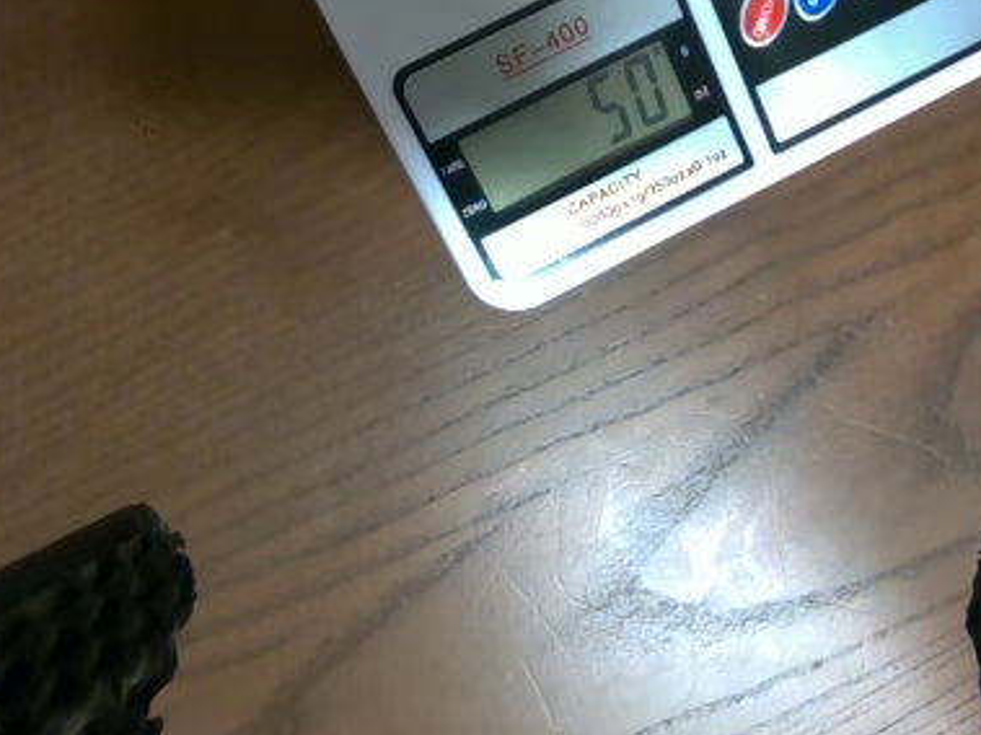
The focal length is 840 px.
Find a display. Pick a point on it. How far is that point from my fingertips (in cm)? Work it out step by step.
Where the fingertips would meet: at (584, 570), depth ~ 9.5 cm
Display: at (622, 104), depth ~ 19.1 cm
Forward = object depth - fingertip depth = 19.1 - 9.5 = 9.6 cm
Right of the fingertips ~ 0.8 cm
Down from the fingertips ~ -7.2 cm
Distance = sqrt(forward**2 + right**2 + down**2) = sqrt(9.6**2 + 0.8**2 + (-7.2)**2) = 12.0 cm
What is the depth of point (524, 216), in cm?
19.2
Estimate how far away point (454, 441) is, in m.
0.21
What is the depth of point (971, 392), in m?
0.23
